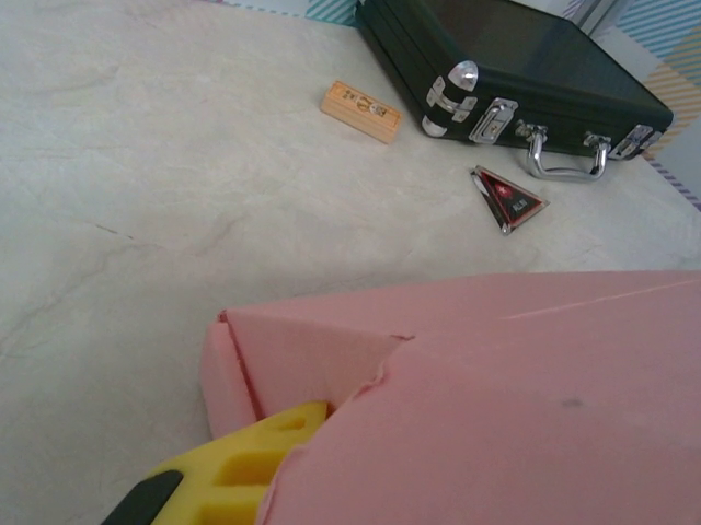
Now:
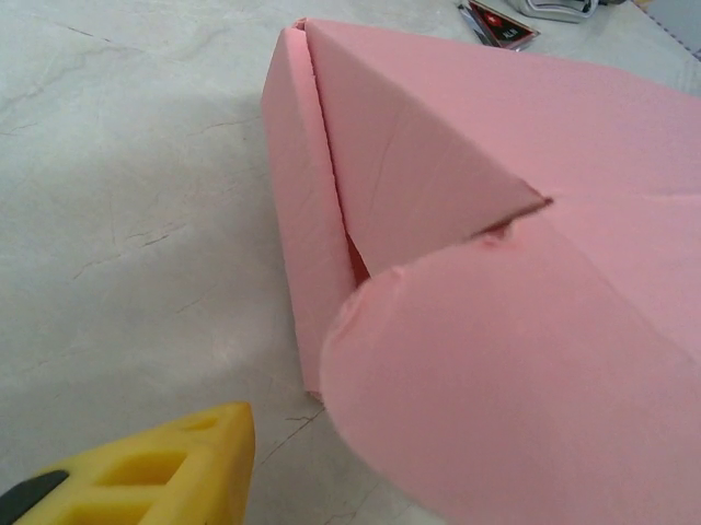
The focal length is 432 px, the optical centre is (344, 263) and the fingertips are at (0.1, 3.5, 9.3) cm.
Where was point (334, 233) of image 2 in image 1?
out of view
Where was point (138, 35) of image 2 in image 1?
[161, 229]
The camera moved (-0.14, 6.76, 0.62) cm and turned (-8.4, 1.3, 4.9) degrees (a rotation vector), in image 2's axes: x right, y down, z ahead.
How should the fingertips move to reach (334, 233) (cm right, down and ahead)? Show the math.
Same point in image 1: out of view, so can't triangulate
Depth by eye ≈ 11.5 cm
Right of the camera = (x − centre x) × depth / focal length = (334 − 344) × 11.5 / 432 = -0.3 cm
Down from the camera = (y − centre y) × depth / focal length = (233 − 263) × 11.5 / 432 = -0.8 cm
Offset = (right, down, depth) − fingertips = (-0.3, -0.8, 11.5) − (0.1, 3.5, 9.3) = (-0.4, -4.3, 2.2) cm
Would the fingertips close on that exact spot? no
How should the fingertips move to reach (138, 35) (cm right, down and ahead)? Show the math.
Same point in image 1: (161, 229)
Lens distortion: small
Without the rotation = (161, 229) rotated by (8.4, -1.3, -4.9) degrees = (140, 180)
Parallax in y = 180 − 35 = 145 px
Pixels from centre = 180 − 263 = -83 px
Depth = (focal length × move down − pixels from centre × move ahead) / parallax = (432 × 6.76 − (-83) × 0.62) / 145 = (2920.32 − (-51.46)) / 145 = 2971.78 / 145 = 20.5 cm
Right of the camera ≈ -9.9 cm
Down from the camera ≈ -11.0 cm
Offset = (right, down, depth) − fingertips = (-9.9, -11.0, 20.5) − (0.1, 3.5, 9.3) = (-10.0, -14.5, 11.2) cm
Would the fingertips close on that exact spot? no
